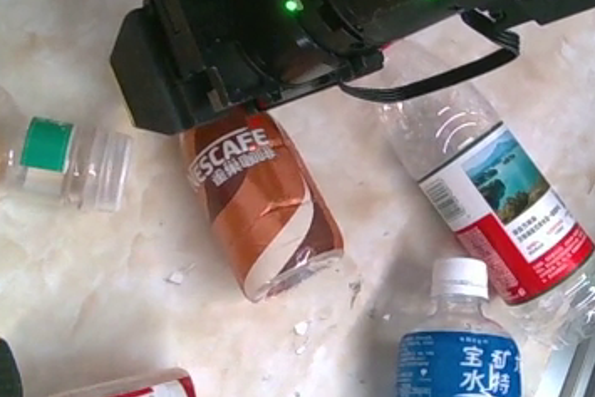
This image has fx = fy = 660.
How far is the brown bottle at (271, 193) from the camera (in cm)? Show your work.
True size ≈ 5.4 cm
Edge pixels: (209, 223), (309, 175)
Size in the image = √((309 − 209)² + (223 − 175)²) = 111 px
Distance = focal length × true size ÷ size in the image = 660 × 5.4 ÷ 111 = 32.1 cm
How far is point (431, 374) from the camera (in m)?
0.325
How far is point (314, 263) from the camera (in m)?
0.316
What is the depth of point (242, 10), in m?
0.284
